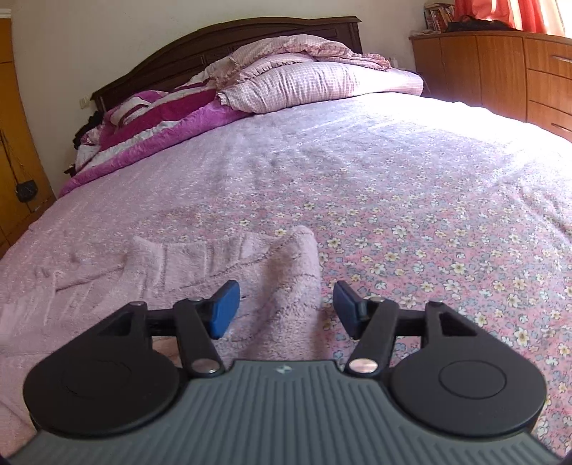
Operator: I'd like to know which is nearer the camera: the raised ridge at (297, 279) or the pillow at (293, 84).
Robot: raised ridge
Operator: Which of the spot at (346, 68) and the spot at (393, 381) is at the front, depth-wise?
Robot: spot at (393, 381)
Operator: Is it the case that the spot at (155, 363) lies farther from the camera than the pink floral bedspread at (429, 222)? True or false?
Robot: false
Operator: Please determine whether the spot at (304, 226) is closer to the camera than the spot at (277, 102). True or false?
Robot: true
Operator: quick q: the spot at (57, 215) under 0.34 m from the cam? True or false?
Robot: false
